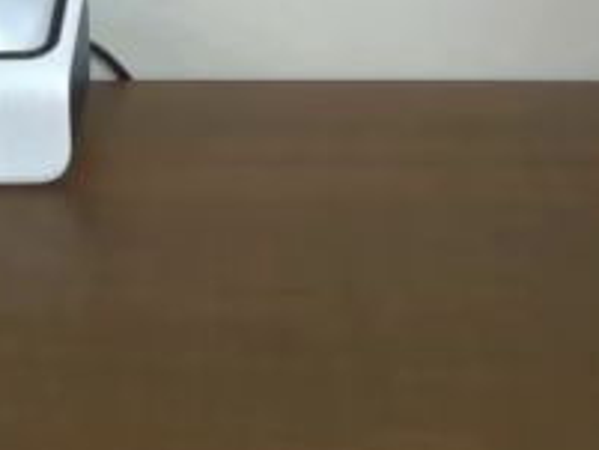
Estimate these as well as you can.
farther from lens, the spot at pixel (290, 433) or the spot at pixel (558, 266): The spot at pixel (558, 266).
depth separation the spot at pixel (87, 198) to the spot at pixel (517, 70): 14 centimetres.
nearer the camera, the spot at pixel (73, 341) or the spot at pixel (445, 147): The spot at pixel (73, 341).
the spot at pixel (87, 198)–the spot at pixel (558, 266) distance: 23 centimetres.
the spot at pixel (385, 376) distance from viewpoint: 39 centimetres.
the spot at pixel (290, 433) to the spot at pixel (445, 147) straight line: 25 centimetres.
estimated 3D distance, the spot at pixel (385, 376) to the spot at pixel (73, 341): 13 centimetres.
